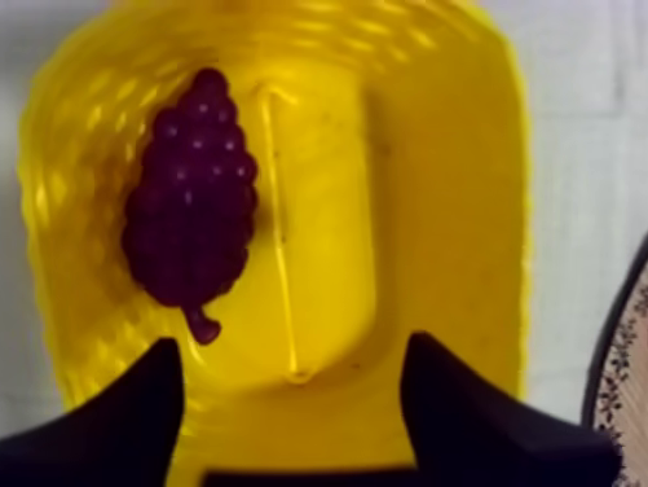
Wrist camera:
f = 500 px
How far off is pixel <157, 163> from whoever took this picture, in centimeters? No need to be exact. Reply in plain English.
Looking through the camera, pixel <157, 163> is about 24 cm away.
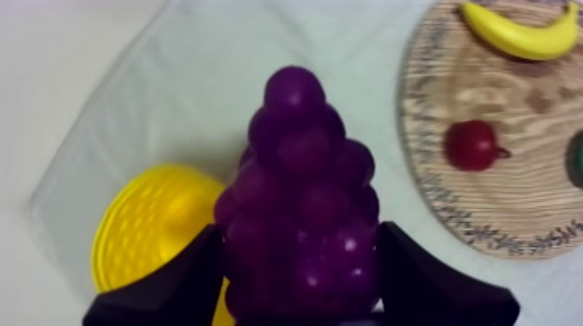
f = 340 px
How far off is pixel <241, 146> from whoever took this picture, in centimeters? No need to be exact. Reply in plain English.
Looking through the camera, pixel <241, 146> is about 37 cm away.
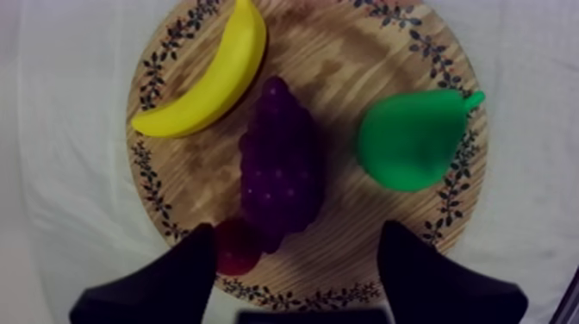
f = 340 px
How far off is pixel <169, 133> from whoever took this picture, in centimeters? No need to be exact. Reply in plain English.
Looking through the camera, pixel <169, 133> is about 26 cm away.
